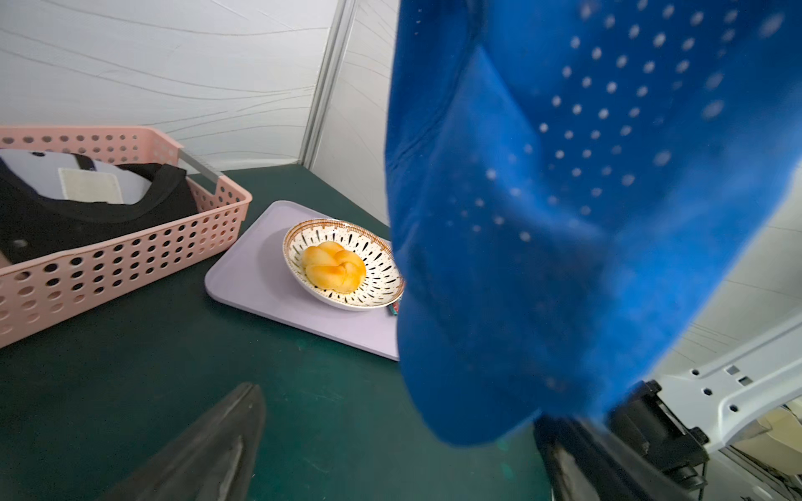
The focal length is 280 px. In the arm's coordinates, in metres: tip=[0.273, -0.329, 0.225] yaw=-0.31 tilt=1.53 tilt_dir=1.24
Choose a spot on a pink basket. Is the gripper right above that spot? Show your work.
Pink basket: at (93, 279)
Going straight down, the gripper lands: below the image
Offset right in the image ≈ -0.231 m
Offset up in the image ≈ 0.153 m
Image right, in the arm's axes = (cos(yaw), sin(yaw)) = (cos(-0.31), sin(-0.31)) = (0.952, -0.305)
Image up, in the arm's axes = (-sin(yaw), cos(yaw)) = (0.305, 0.952)
Move = offset right × image right + offset up × image up = -0.231 × (0.952, -0.305) + 0.153 × (0.305, 0.952) = (-0.173, 0.216) m
New position = tip + move = (0.273, -0.329) + (-0.173, 0.216) = (0.100, -0.113) m
Length of the move = √((-0.173)² + 0.216²) = 0.277 m
Lined up (within 0.02 m)? 0.277 ≥ 0.02, so no
